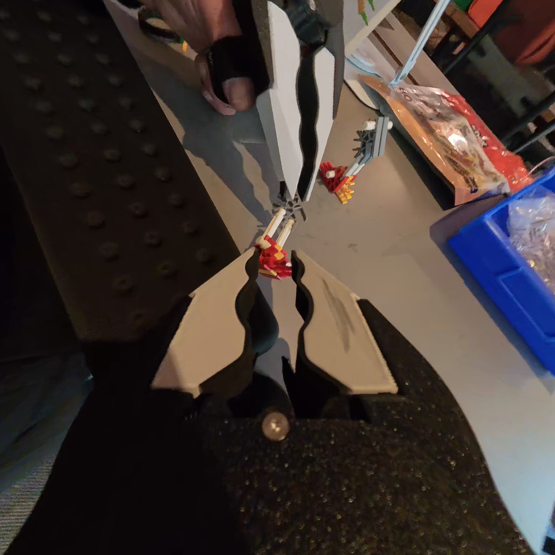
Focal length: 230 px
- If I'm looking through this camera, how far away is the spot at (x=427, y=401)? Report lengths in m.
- About 0.060 m from the camera.
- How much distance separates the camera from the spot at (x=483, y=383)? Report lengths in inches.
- Looks like 8.7 in.
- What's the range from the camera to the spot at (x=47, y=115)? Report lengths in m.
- 0.146 m or so.
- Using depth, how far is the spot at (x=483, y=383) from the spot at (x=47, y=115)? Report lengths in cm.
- approx 40.2 cm
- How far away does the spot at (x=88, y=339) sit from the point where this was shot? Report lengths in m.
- Roughly 0.115 m.
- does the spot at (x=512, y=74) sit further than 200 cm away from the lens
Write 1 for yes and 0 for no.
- 0
